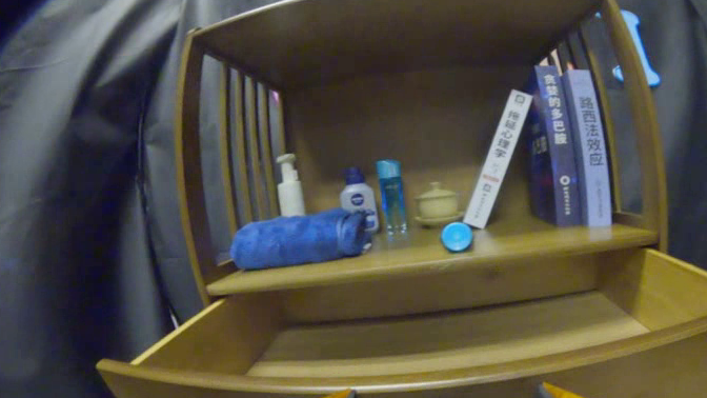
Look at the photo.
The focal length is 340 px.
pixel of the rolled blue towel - (296, 240)
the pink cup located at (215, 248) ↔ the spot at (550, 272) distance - Can't see any pink cup.
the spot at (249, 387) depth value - 15.8 centimetres.
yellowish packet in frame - No.
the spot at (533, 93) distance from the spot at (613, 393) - 47.4 centimetres.
